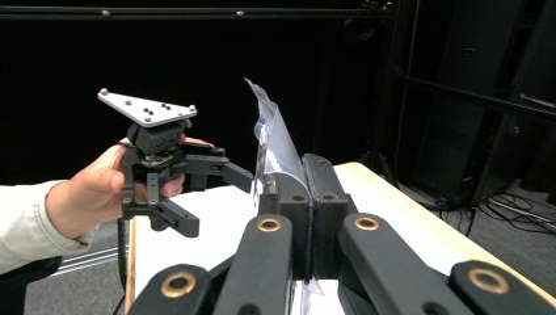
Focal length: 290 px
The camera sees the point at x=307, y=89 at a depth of 145.6 cm.
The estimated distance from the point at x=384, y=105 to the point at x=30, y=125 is 155.2 cm.
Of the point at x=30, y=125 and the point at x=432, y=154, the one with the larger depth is the point at x=432, y=154.
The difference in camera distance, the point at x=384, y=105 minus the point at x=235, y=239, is 99.0 cm.
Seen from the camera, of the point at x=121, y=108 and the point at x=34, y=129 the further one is the point at x=34, y=129.
